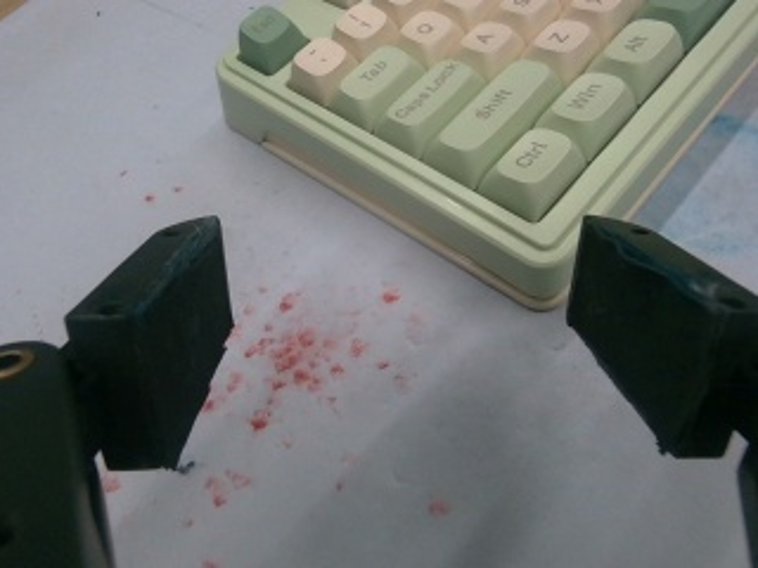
To move the keyboard at pixel (498, 117) closer to the middle of the picture, which way would it have to go, right or left?
A) right
B) left
Answer:
B
Would the Ctrl key at pixel (538, 166) have to move rightward in the picture to reach its centre?
A) yes
B) no
Answer:
B
Would the Ctrl key at pixel (538, 166) sit on the left once the photo is rotated through 180 degrees?
A) yes
B) no
Answer:
A
